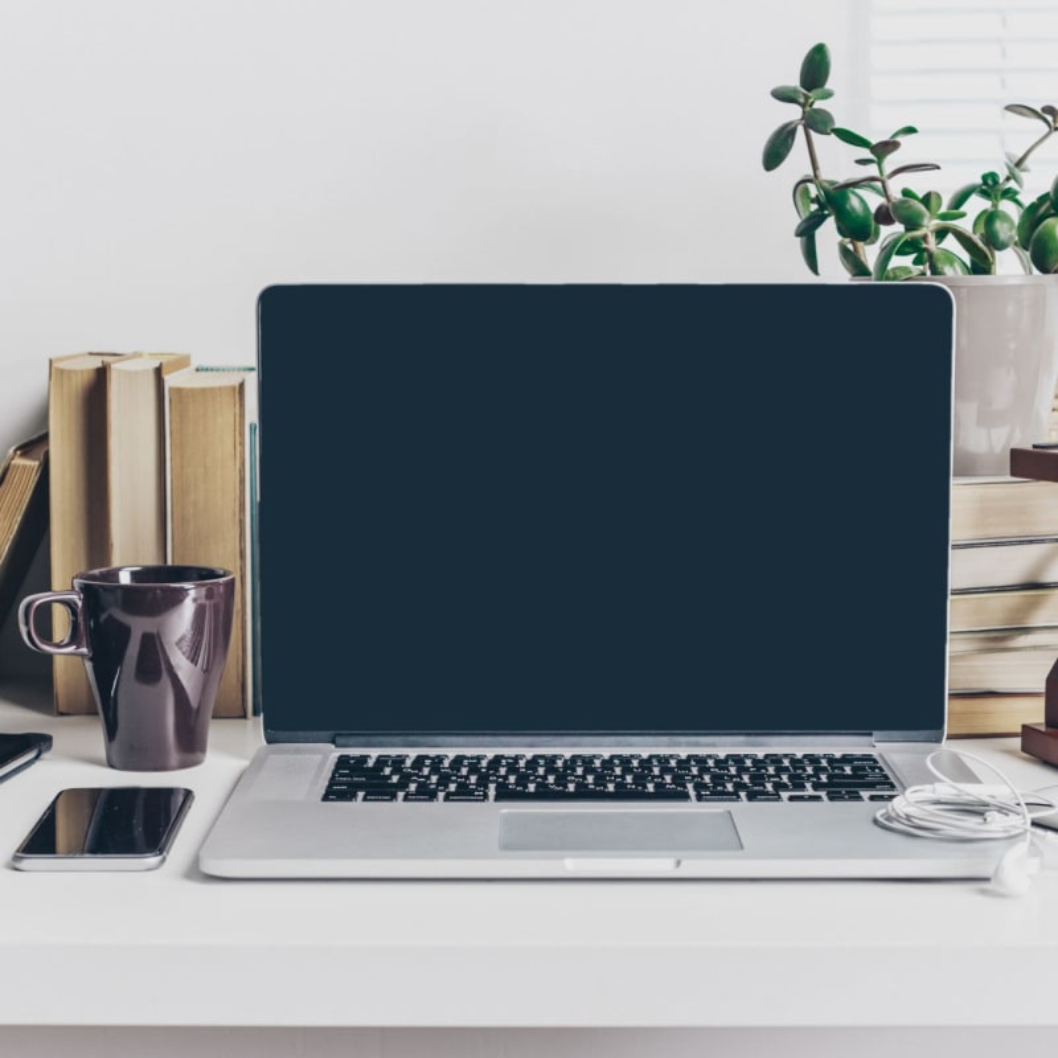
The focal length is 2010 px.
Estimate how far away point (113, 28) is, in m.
1.22
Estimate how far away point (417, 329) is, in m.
1.03
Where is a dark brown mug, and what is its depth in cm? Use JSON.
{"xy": [146, 656], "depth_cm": 101.2}
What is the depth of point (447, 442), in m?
1.04
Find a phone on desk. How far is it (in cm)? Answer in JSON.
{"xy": [105, 829], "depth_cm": 91.2}
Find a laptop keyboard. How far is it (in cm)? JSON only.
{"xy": [609, 776], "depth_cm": 97.1}
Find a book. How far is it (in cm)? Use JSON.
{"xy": [77, 496], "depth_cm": 112.8}
